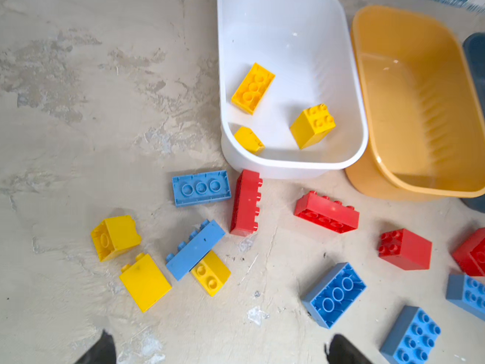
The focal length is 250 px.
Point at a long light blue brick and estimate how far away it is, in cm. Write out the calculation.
Location: (195, 248)
Edge pixels: (170, 271), (218, 225)
Span in the image = √((218 - 170)² + (271 - 225)²) = 66 px
Physical span ≈ 6.3 cm
Depth = focal length × physical span / span in the image = 250 × 6.3 / 66 = 23.9 cm
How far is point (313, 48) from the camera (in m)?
0.364
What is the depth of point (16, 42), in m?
0.302
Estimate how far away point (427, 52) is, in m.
0.366
